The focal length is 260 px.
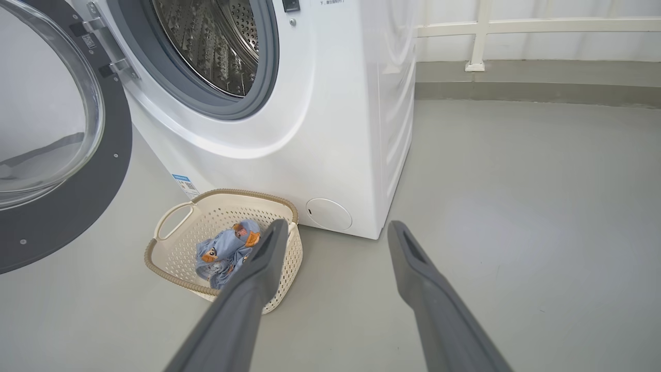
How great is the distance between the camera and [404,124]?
655 millimetres

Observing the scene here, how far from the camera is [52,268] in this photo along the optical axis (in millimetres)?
745

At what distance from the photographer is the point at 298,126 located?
0.431m

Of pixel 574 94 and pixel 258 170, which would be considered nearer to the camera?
pixel 258 170

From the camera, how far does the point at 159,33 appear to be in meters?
0.491

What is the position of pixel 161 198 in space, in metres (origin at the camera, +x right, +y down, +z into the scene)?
(-0.597, -0.027, 0.896)

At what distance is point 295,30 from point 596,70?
120.6cm

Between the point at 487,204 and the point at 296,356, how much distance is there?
21.70 inches

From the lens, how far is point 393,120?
0.522 m

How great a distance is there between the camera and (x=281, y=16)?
1.104 feet

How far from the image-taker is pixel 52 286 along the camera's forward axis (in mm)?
692

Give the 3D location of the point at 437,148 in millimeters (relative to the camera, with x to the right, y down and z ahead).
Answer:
(345, -186, 814)

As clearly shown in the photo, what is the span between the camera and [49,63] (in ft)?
1.282

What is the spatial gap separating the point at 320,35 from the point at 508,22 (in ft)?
3.271

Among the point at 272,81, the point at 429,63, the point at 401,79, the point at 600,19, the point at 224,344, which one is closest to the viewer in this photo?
the point at 224,344

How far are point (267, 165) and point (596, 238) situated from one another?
2.301 feet

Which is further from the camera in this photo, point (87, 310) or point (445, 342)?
point (87, 310)

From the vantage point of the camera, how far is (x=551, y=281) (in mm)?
465

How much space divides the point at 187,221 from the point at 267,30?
44.8 centimetres

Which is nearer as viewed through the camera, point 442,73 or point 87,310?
point 87,310

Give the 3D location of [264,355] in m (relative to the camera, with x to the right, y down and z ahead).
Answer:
(-0.123, 0.277, 0.469)

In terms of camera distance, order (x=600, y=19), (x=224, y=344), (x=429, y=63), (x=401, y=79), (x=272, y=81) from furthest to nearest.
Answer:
(x=429, y=63) → (x=600, y=19) → (x=401, y=79) → (x=272, y=81) → (x=224, y=344)

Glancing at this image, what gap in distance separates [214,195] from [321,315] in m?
0.380
